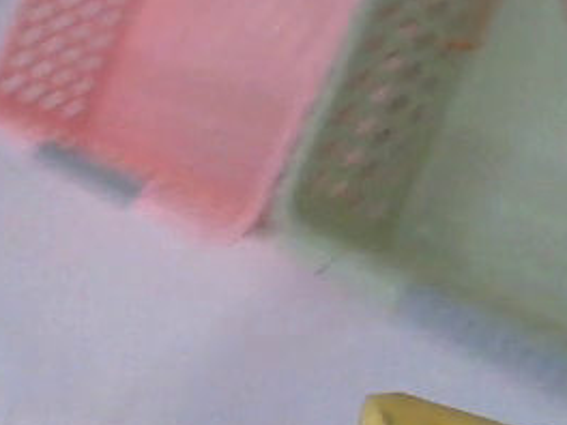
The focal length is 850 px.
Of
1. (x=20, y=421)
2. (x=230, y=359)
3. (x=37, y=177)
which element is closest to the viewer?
(x=230, y=359)

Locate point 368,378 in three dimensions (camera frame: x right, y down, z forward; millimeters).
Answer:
(35, 72, 392)

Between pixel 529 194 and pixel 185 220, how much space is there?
5.56 inches

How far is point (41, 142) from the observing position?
0.418 meters

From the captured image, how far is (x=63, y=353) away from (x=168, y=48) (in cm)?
19.1

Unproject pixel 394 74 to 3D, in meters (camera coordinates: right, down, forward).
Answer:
(0.045, -0.058, 0.357)

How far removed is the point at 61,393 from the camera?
486 millimetres

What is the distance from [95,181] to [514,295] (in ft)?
0.614

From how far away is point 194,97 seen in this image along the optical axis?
47.5cm

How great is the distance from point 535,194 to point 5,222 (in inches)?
13.30

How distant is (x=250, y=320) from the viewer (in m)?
0.429

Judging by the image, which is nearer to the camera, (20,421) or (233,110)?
(233,110)

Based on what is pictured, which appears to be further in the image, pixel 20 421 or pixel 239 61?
pixel 20 421

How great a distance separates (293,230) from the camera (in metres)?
0.328

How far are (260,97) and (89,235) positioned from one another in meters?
0.139

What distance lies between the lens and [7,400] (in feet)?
1.670

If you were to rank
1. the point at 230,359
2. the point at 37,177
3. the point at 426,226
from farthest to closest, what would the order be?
the point at 37,177, the point at 230,359, the point at 426,226

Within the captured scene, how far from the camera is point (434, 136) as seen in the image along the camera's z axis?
1.278 ft

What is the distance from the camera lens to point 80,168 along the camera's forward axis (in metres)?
0.398

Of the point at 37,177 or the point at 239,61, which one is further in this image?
the point at 37,177

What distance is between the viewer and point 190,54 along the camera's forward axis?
0.482m

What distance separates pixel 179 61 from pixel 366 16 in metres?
0.181

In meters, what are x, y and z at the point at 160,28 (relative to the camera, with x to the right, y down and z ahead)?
(-0.075, -0.111, 0.502)
